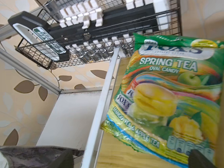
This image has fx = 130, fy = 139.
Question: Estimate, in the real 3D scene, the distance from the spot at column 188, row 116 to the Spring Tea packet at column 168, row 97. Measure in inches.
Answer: I'd say 1.0 inches.

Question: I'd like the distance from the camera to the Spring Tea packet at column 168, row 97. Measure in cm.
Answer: Close to 13.4 centimeters.

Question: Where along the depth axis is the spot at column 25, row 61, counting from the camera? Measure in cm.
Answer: The camera is 78.3 centimeters from the spot at column 25, row 61.

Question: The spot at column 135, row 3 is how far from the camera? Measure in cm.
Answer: It's roughly 18.9 centimeters from the lens.

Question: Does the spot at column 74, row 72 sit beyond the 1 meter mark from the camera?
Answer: no

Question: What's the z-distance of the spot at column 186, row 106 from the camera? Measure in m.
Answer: Somewhere near 0.124 meters.

